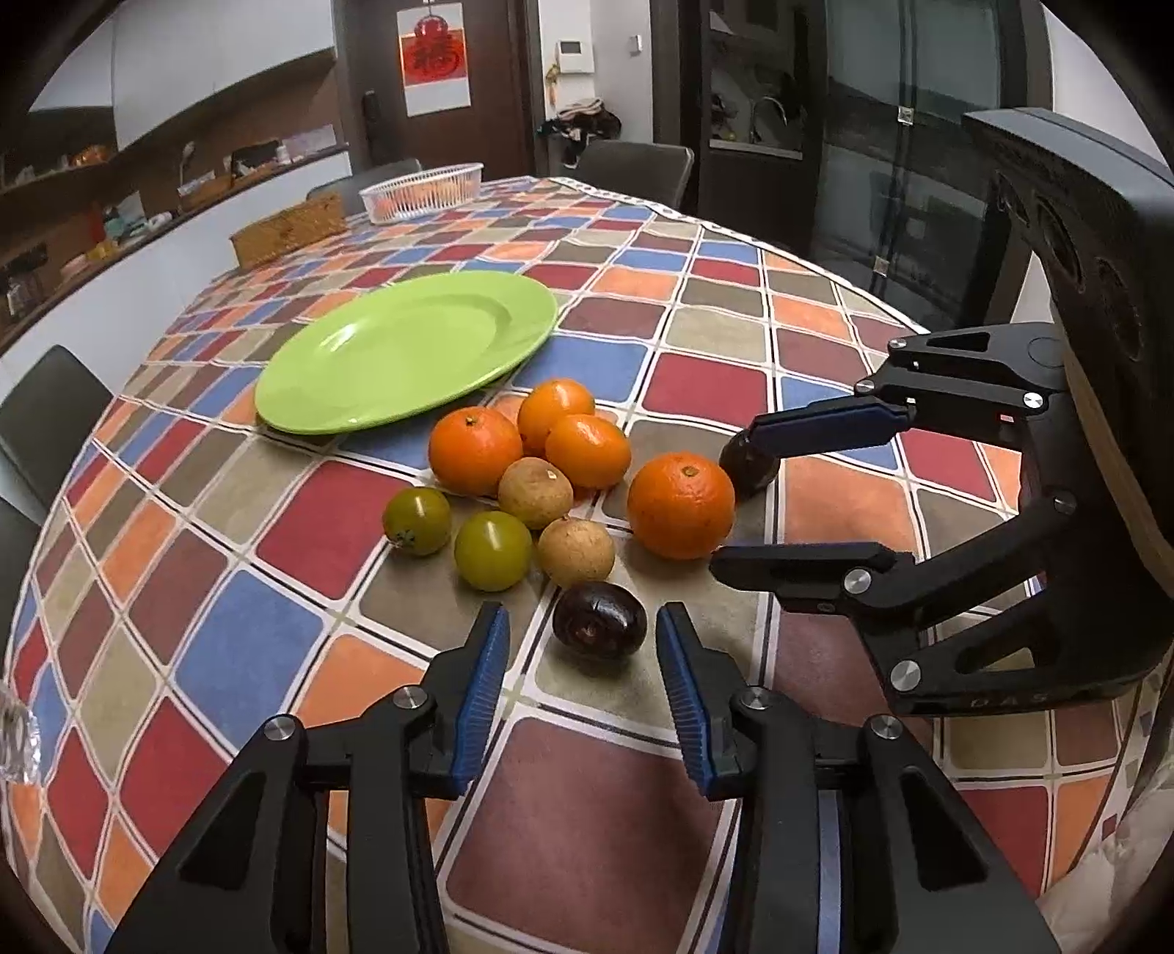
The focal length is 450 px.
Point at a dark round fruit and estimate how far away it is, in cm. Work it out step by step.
Pixel: (601, 621)
Endpoints: (557, 604), (645, 636)
Size in pixels = sqrt((645 - 557)**2 + (636 - 604)**2) = 94 px
Real size ~ 2.9 cm
Depth = focal length * real size / size in pixels = 450 * 2.9 / 94 = 13.9 cm
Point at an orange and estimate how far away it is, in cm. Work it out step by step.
Pixel: (679, 498)
Endpoints: (627, 506), (734, 506)
Size in pixels = 734 - 627 = 107 px
Real size ~ 3.9 cm
Depth = focal length * real size / size in pixels = 450 * 3.9 / 107 = 16.4 cm
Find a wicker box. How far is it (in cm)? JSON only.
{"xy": [307, 223], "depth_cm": 68.0}
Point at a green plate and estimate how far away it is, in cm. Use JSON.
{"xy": [413, 346], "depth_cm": 29.2}
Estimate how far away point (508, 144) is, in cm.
186.3
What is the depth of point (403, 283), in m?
0.348
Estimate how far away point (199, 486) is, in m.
0.214
